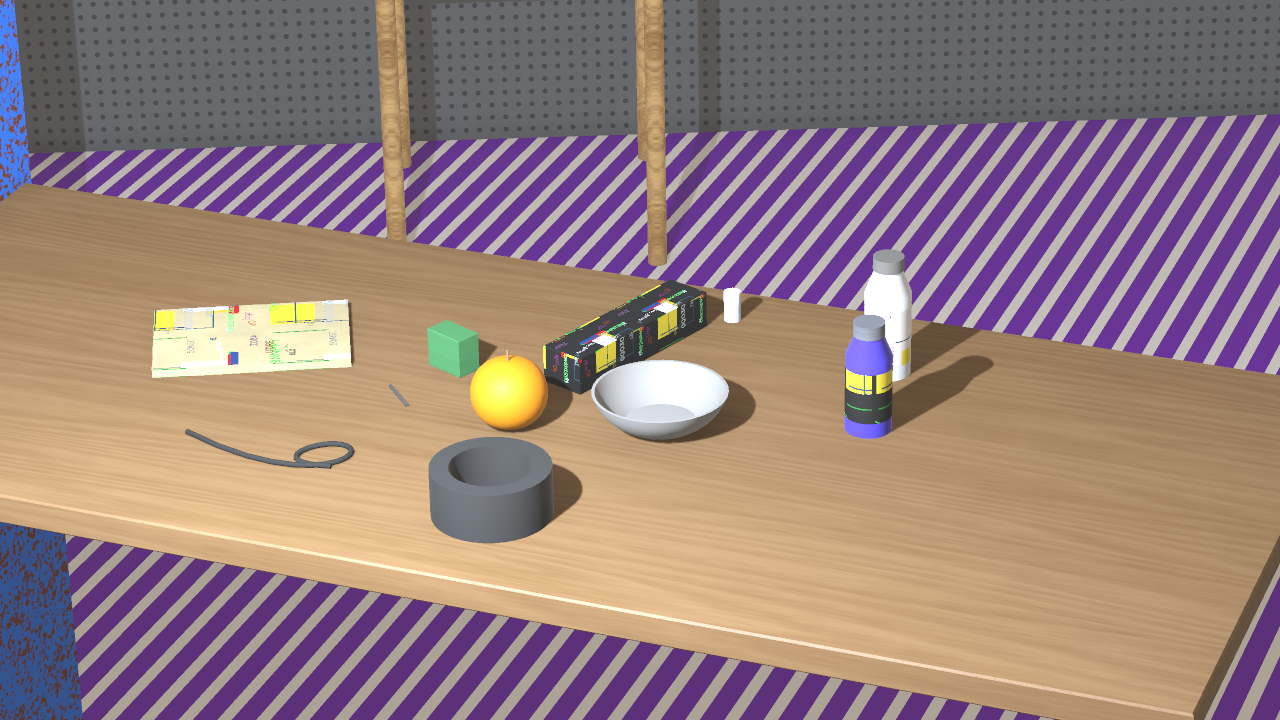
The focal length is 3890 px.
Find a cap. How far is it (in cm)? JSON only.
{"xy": [732, 305], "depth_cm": 383.0}
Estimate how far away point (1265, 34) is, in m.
6.096
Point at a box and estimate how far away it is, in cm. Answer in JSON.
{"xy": [625, 335], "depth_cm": 373.4}
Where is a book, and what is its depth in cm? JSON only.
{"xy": [251, 338], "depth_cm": 380.6}
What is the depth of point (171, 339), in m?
3.808
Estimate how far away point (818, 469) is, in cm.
356.7
